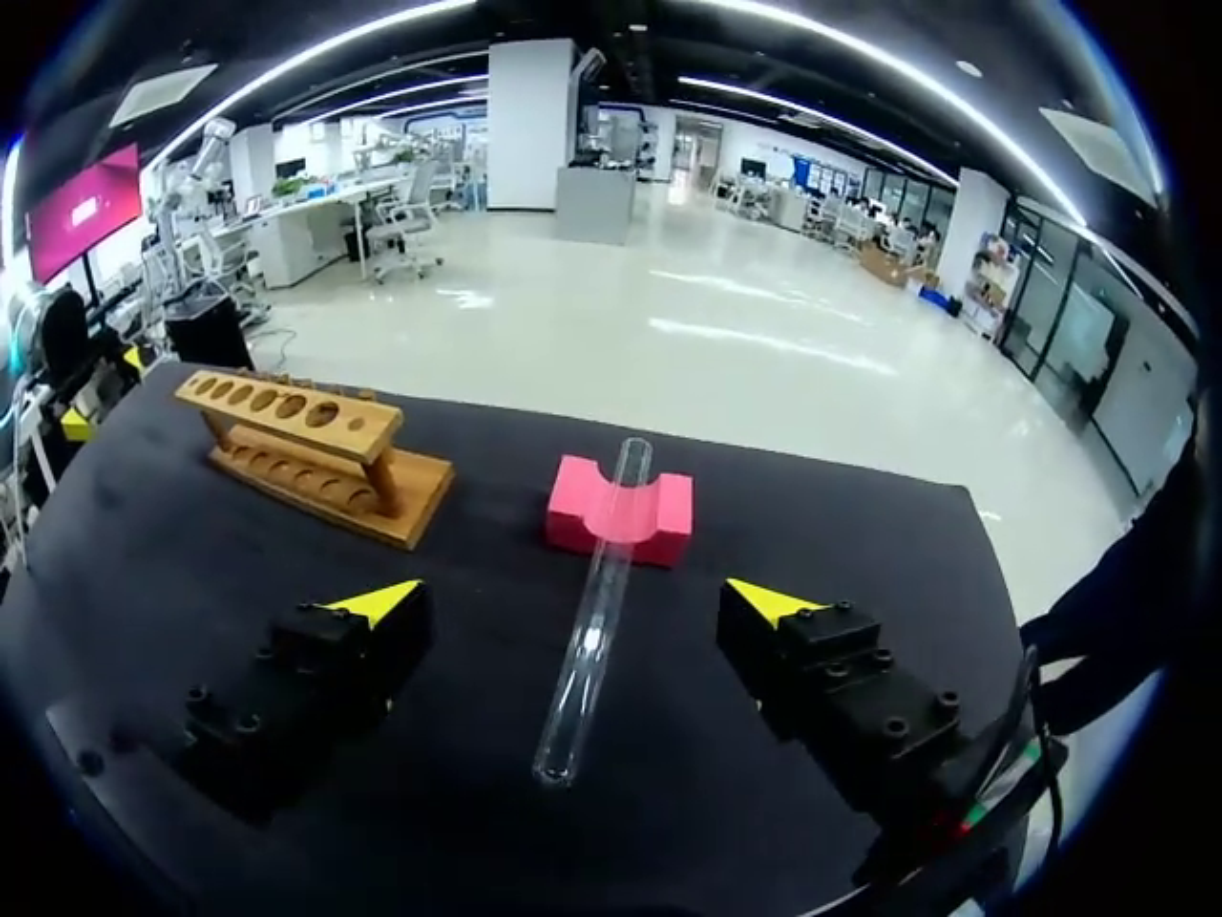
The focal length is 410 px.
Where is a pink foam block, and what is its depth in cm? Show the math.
Pixel: (652, 520)
Endpoints: (551, 499), (692, 525)
Apparent size = sqrt((692 - 551)^2 + (525 - 499)^2) = 143 px
True size: about 7.8 cm
Distance = focal length * true size / apparent size = 410 * 7.8 / 143 = 22.4 cm
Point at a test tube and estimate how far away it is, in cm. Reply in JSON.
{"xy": [558, 759], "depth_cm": 14.5}
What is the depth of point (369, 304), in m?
2.339
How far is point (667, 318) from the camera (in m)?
2.379
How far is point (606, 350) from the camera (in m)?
2.017
